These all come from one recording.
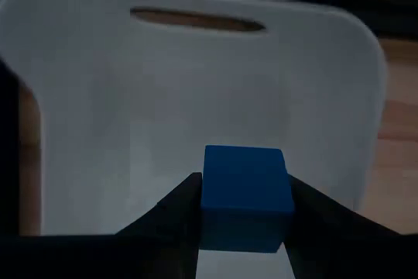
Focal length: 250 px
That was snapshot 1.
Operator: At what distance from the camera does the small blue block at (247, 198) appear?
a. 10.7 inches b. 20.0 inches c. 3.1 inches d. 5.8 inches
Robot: c.
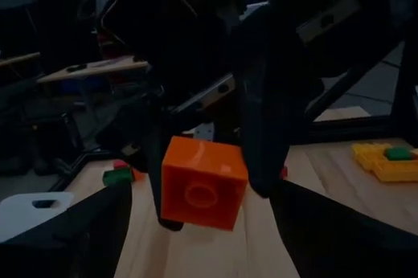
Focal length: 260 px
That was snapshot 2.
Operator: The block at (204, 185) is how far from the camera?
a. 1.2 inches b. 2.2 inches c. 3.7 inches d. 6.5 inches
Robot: c.
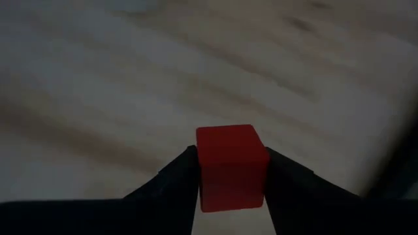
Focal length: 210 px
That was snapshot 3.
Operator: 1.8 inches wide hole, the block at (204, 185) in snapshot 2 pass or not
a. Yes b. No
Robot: a.
